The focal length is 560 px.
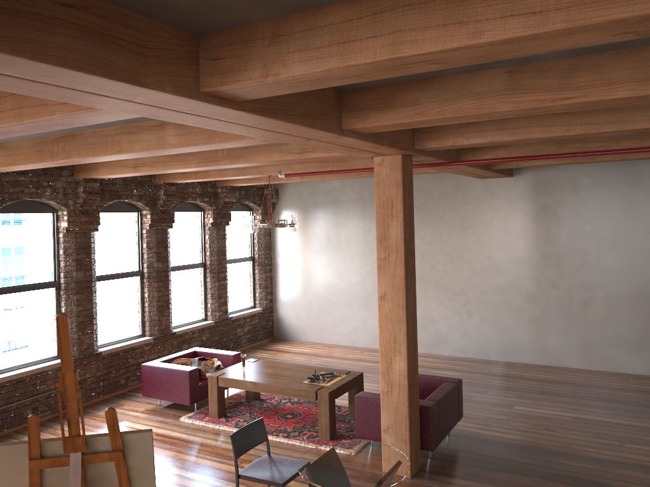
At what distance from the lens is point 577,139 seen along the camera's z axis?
233 inches

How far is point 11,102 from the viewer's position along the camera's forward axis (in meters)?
3.43

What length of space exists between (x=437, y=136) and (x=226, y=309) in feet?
21.3

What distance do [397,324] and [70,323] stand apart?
4738 mm

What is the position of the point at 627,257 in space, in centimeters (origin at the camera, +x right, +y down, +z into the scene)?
(459, 61, 854)

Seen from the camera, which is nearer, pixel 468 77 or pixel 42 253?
pixel 468 77

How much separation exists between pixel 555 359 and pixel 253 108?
7.80 m

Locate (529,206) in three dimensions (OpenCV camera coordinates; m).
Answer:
(3.35, -0.18, 9.22)

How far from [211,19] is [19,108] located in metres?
1.64

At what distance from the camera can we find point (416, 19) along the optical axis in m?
2.16

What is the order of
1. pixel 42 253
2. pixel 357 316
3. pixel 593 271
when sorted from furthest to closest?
1. pixel 357 316
2. pixel 593 271
3. pixel 42 253

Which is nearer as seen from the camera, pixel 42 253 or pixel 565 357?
pixel 42 253

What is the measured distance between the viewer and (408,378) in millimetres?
5330

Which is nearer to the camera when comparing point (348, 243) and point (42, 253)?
point (42, 253)

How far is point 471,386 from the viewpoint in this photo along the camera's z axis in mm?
8123

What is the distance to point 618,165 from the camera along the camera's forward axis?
857cm

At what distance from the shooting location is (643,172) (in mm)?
8416

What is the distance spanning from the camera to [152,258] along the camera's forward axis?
8.92 meters

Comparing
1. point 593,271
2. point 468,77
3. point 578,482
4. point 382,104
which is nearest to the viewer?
point 468,77

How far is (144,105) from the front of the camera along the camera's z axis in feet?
9.11

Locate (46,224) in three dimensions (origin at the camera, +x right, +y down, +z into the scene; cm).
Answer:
(-373, 10, 752)

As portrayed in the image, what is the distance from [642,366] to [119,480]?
8276mm

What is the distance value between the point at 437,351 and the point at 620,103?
292 inches
